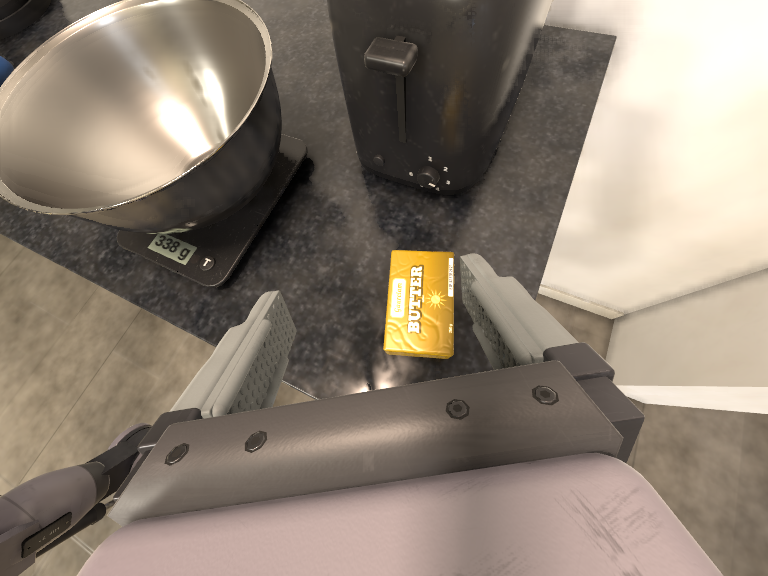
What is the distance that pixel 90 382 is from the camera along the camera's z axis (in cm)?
126.2

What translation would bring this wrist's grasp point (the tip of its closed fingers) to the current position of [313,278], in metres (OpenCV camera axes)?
(-0.075, -0.015, 0.169)

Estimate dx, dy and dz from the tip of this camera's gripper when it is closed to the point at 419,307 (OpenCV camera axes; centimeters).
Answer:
(3.8, 1.4, 10.5)

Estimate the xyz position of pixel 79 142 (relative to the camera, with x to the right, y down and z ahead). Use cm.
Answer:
(-32.8, -15.7, 30.4)

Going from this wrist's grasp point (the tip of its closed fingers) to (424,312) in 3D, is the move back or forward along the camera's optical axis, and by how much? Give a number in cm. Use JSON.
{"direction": "forward", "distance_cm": 10.3}

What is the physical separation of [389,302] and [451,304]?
5.7cm

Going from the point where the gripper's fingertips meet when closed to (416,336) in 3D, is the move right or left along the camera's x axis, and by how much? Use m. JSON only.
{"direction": "right", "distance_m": 0.035}

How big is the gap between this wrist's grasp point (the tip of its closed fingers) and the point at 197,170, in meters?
0.17

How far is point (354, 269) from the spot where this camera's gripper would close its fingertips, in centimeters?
17.1

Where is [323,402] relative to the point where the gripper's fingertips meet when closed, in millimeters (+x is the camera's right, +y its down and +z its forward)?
(-8, 23, -88)

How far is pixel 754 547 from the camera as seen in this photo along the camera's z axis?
34.30 inches

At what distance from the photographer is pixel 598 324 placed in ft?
3.69

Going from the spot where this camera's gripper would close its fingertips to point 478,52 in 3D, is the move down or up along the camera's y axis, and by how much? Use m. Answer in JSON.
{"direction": "up", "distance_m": 0.165}

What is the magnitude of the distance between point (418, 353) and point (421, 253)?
0.10 m

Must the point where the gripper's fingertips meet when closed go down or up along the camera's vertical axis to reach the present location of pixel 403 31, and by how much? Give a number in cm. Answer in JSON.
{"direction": "up", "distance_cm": 18.3}

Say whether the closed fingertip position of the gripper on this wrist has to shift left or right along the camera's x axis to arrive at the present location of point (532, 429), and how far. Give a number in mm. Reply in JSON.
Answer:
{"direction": "right", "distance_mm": 33}

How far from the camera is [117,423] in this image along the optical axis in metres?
1.19

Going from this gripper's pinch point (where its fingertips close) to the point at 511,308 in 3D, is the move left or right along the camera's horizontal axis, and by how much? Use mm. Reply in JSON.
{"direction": "right", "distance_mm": 50}

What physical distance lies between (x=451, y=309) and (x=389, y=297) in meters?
0.06

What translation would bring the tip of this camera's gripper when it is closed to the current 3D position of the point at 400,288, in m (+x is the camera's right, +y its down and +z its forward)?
(0.021, -0.004, 0.112)
